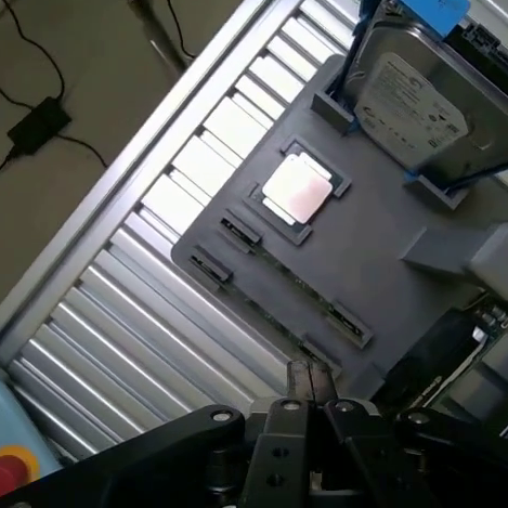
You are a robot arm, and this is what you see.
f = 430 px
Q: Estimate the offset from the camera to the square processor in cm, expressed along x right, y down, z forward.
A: 2.0, -5.0, 31.8
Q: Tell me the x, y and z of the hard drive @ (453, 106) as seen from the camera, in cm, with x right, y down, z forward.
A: 8.9, -7.2, 20.9
